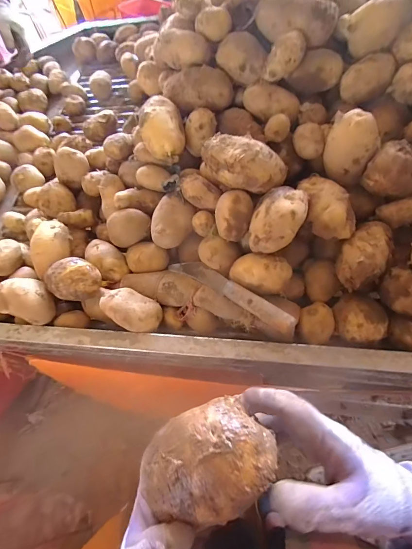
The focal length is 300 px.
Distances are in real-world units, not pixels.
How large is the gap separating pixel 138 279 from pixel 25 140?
1.611 ft

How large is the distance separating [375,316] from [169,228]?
0.997 ft

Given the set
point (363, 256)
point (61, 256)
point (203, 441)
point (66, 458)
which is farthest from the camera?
point (66, 458)

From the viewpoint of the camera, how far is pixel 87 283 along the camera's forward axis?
44.2cm

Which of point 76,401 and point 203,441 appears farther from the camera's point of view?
point 76,401

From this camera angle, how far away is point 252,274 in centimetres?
41.2

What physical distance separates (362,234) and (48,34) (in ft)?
5.91

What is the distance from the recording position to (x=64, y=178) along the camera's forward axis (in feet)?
1.80

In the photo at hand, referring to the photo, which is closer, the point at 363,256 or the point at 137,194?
the point at 363,256

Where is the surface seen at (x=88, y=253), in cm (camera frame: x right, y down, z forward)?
(-19.5, -3.4, 50.2)

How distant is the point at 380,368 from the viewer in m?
0.37

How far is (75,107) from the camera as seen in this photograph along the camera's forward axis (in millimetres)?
769

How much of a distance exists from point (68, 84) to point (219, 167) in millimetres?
627

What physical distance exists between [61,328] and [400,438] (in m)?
1.15

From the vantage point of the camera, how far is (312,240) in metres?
0.47

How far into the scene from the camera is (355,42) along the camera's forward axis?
0.42 meters

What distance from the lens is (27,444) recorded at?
103.9 cm

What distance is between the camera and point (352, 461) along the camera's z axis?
0.22m

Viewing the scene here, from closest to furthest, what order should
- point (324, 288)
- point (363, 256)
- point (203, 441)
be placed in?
point (203, 441)
point (363, 256)
point (324, 288)

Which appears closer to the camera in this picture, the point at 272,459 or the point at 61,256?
the point at 272,459

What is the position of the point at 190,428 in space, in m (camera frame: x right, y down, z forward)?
(-0.011, 0.111, 0.219)

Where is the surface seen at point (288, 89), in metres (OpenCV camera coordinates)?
(0.127, -0.283, 0.465)

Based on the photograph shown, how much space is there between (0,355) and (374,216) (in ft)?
2.35
